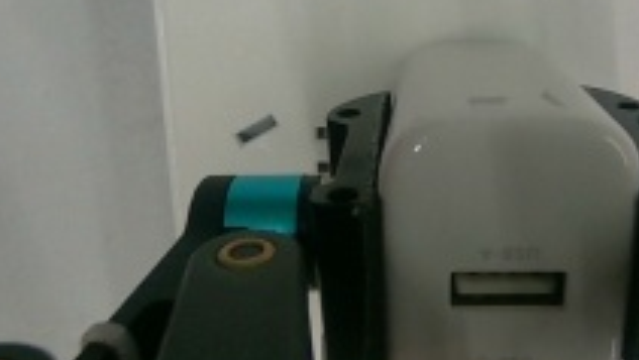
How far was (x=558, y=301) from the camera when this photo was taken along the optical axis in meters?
0.082

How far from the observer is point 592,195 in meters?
0.077

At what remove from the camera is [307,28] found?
0.371 ft

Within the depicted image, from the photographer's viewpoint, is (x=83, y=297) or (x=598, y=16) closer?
(x=598, y=16)

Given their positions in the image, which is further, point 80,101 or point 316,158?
point 80,101

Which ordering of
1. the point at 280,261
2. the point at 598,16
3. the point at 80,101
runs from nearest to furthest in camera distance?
the point at 280,261 < the point at 598,16 < the point at 80,101

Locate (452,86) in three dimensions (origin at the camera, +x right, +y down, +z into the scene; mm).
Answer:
(17, -12, 84)

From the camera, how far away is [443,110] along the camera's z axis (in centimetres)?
7.9

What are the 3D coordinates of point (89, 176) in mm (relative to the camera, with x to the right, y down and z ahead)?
(-51, -1, 158)

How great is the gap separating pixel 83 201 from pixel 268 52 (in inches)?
2.70

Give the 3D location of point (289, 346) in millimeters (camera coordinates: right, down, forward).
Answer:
(-3, 16, 63)

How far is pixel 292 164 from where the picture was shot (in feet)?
0.397

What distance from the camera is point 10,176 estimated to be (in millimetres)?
161

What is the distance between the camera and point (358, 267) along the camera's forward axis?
82 millimetres

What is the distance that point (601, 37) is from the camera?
10.7 cm

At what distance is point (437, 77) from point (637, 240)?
0.034 metres

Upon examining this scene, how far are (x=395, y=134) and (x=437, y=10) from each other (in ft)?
0.125

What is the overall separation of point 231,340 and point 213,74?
0.064 metres

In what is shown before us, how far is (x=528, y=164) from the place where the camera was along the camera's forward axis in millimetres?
77

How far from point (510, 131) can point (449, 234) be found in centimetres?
1.5

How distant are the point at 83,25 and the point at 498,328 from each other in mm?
109

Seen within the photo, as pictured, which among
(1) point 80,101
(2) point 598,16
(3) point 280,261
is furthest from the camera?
(1) point 80,101

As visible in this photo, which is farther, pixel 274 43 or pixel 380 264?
pixel 274 43
